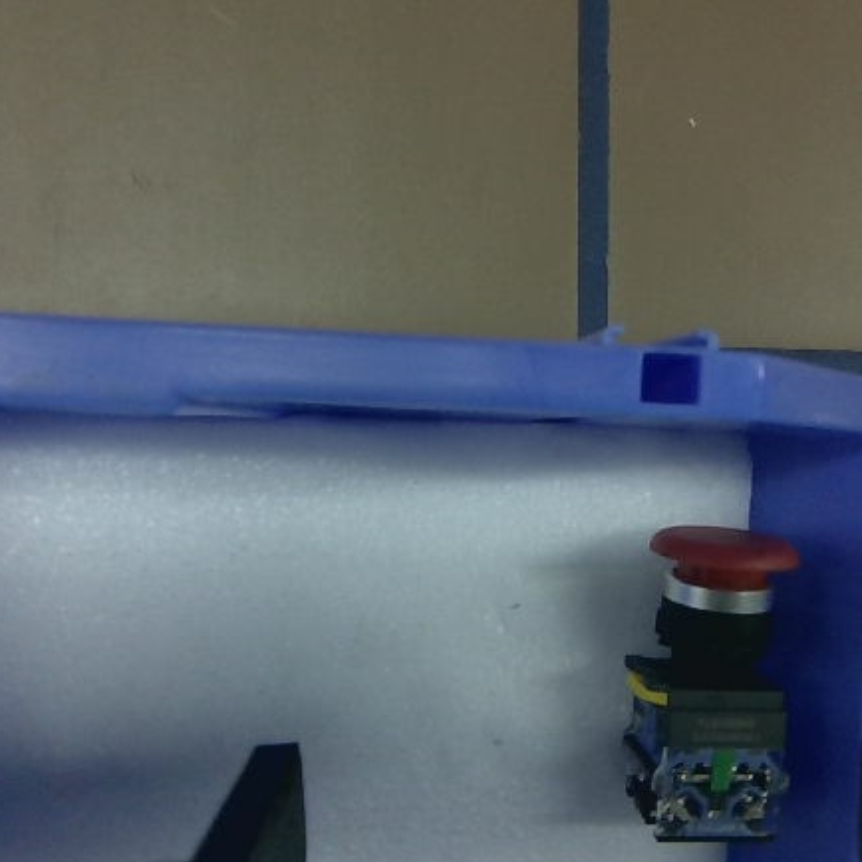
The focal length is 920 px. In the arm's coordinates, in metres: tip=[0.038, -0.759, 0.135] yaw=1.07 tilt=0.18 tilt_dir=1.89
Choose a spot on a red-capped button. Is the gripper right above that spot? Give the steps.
Red-capped button: at (716, 557)
Spot straight below the gripper: (505, 642)
Gap right in the image: about 0.050 m
Gap up in the image: about 0.026 m
Image right, in the arm's axes = (cos(yaw), sin(yaw)) = (cos(1.07), sin(1.07)) = (0.480, 0.877)
Image up, in the arm's axes = (-sin(yaw), cos(yaw)) = (-0.877, 0.480)
Move = gap right * image right + gap up * image up = 0.050 * (0.480, 0.877) + 0.026 * (-0.877, 0.480) = (0.001, 0.056) m
New position = tip + move = (0.038, -0.759) + (0.001, 0.056) = (0.039, -0.703) m
Length of the move = sqrt(0.001^2 + 0.056^2) = 0.056 m
Lined up (within 0.02 m)? 0.056 >= 0.02, so no
